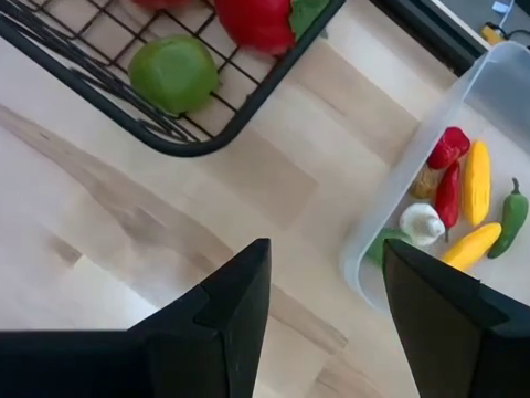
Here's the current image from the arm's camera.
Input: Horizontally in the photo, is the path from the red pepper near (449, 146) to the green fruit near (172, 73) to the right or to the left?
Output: left
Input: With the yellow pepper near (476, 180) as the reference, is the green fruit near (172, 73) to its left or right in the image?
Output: left
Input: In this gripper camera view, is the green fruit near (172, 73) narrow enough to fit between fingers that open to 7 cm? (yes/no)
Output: Yes
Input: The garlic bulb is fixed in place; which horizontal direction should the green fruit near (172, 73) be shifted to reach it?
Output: right
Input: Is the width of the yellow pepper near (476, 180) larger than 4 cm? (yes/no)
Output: No
